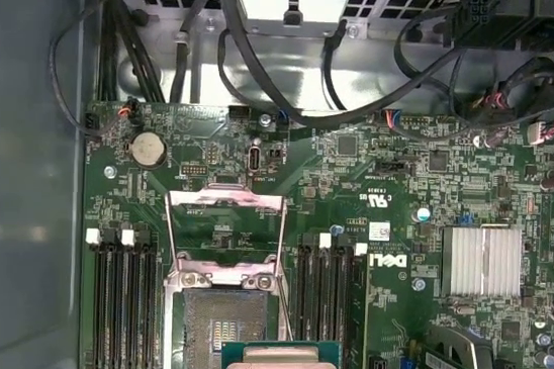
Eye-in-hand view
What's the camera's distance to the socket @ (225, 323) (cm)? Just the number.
24.8
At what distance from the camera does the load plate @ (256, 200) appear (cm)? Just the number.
20.3
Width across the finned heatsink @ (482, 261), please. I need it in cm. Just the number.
4.7
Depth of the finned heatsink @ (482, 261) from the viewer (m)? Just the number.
0.243
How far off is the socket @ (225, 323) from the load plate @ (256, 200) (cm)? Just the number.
8.6
